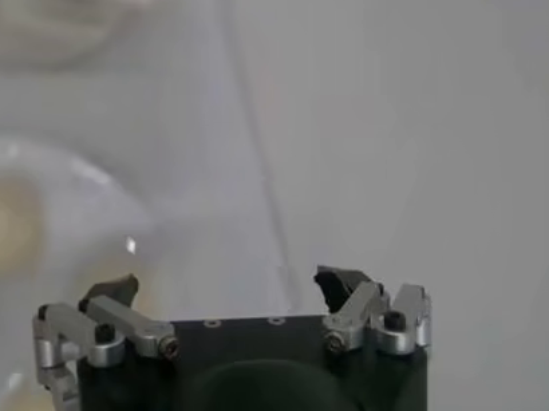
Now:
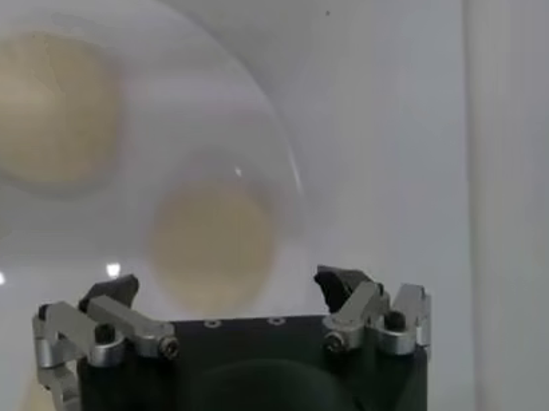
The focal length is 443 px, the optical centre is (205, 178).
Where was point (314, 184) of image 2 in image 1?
[170, 252]
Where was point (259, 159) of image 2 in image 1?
[130, 241]
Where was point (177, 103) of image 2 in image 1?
[71, 212]
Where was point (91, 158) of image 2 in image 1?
[18, 256]
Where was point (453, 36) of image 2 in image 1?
[241, 145]
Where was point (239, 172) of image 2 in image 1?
[119, 251]
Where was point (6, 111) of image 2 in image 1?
out of view
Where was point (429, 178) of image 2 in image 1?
[245, 237]
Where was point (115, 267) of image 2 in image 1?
hidden
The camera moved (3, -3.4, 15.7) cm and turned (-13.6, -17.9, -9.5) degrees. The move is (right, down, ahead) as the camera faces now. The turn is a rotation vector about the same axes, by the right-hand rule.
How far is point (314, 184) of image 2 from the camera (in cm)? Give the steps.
Same point in image 1: (170, 252)
Lens distortion: small
Without the rotation = (170, 252) rotated by (13.6, 17.9, 9.5) degrees = (307, 151)
Shift in y = 151 − 184 = -33 px
Pixels from centre = 151 − 178 = -27 px
Depth = (focal length × move down − pixels from centre × move ahead) / shift = (443 × (-3.4) − (-27) × 15.7) / (-33) = (-1506.2 − (-423.9)) / (-33) = -1082.3 / (-33) = 32.8 cm
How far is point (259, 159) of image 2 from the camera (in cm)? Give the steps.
Same point in image 1: (130, 241)
Lens distortion: small
Without the rotation = (130, 241) rotated by (13.6, 17.9, 9.5) degrees = (269, 133)
Shift in y = 133 − 159 = -26 px
Pixels from centre = 133 − 178 = -45 px
Depth = (focal length × move down − pixels from centre × move ahead) / shift = (443 × (-3.4) − (-45) × 15.7) / (-26) = (-1506.2 − (-706.5)) / (-26) = -799.7 / (-26) = 30.8 cm
